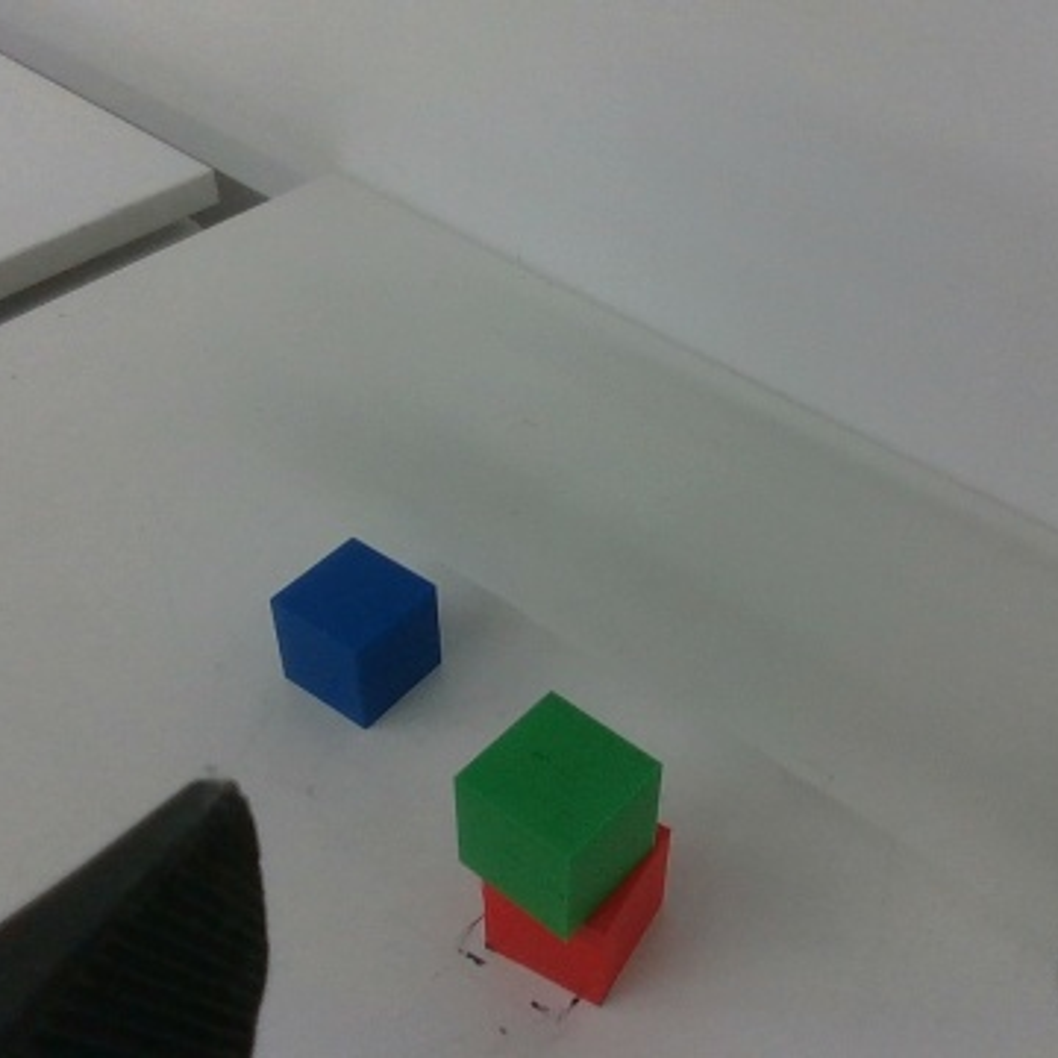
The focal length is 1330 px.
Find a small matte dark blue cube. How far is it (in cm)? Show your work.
Location: (354, 615)
Edge pixels: (298, 683), (416, 577)
Size in the image = √((416 − 298)² + (683 − 577)²) = 159 px
Physical size ≈ 7.1 cm
Depth = focal length × physical size ÷ size in the image = 1330 × 7.1 ÷ 159 = 59.4 cm
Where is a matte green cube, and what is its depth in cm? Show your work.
Location: (556, 792)
Edge pixels: (497, 886), (614, 734)
Size in the image = √((614 − 497)² + (886 − 734)²) = 192 px
Physical size ≈ 6.5 cm
Depth = focal length × physical size ÷ size in the image = 1330 × 6.5 ÷ 192 = 45.0 cm
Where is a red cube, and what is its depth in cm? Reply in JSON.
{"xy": [583, 959], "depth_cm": 47.0}
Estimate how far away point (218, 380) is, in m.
0.736
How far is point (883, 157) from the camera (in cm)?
63.5
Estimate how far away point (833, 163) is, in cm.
65.6
